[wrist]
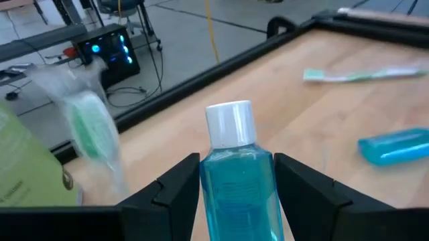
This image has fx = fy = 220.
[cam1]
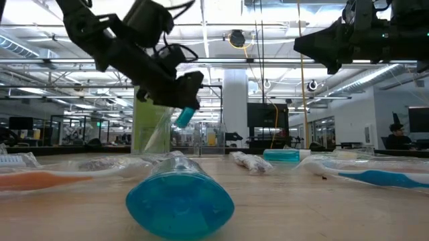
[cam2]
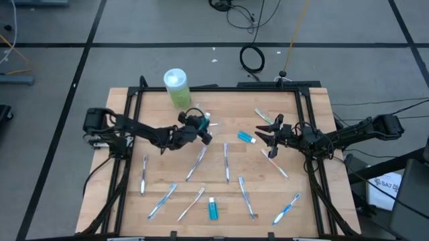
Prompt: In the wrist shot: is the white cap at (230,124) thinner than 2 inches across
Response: yes

